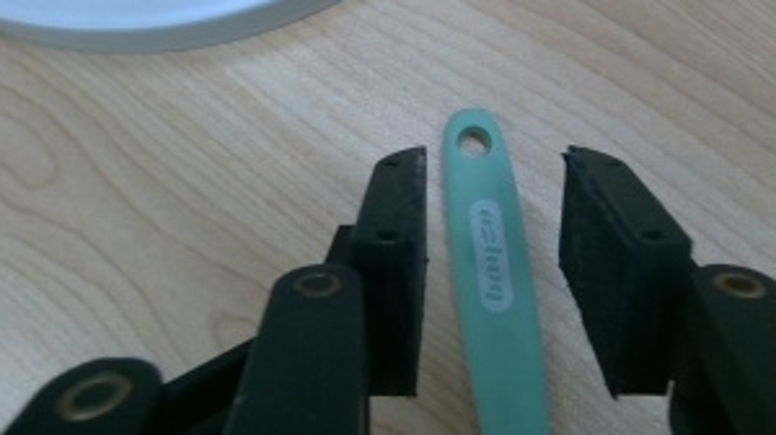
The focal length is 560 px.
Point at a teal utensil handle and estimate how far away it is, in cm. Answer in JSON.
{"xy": [492, 280], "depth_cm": 12.4}
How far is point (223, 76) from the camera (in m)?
0.141
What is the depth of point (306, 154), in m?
0.136
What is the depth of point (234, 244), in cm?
13.1
